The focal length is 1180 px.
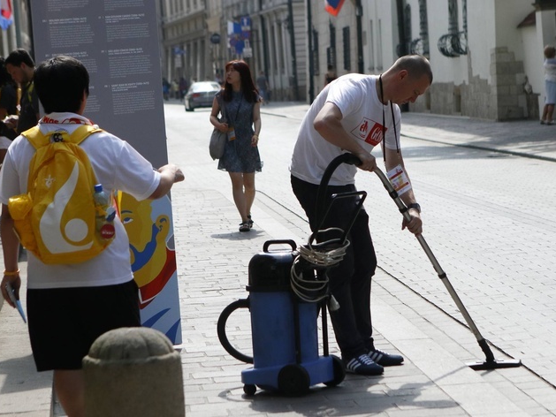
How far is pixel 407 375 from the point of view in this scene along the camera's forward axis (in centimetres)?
588

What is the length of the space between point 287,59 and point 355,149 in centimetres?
5982

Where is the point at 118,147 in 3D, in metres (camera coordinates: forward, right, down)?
(4.16, -0.56, -0.21)

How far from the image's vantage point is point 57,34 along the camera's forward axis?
611 centimetres

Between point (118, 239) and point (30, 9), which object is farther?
point (30, 9)

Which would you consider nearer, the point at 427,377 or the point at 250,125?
the point at 427,377

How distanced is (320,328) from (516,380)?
1614mm

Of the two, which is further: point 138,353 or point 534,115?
point 534,115

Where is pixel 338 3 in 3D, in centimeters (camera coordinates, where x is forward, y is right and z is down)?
(4069, 211, -707)

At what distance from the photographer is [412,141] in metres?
26.0

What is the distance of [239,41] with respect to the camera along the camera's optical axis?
68685mm

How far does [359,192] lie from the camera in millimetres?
5700

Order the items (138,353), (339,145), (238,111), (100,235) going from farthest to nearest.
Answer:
(238,111), (339,145), (100,235), (138,353)

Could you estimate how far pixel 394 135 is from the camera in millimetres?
6083

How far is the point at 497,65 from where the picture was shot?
30.4m

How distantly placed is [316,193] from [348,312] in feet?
2.04

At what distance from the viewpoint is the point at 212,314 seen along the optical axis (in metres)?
7.63

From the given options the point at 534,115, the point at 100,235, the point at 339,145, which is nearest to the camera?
the point at 100,235

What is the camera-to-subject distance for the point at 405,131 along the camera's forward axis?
2938 centimetres

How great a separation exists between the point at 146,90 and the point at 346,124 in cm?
111

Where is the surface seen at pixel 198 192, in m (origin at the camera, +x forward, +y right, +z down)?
(16.45, -1.11, -0.23)

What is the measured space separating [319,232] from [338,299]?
1.52ft

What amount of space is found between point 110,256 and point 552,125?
2390cm
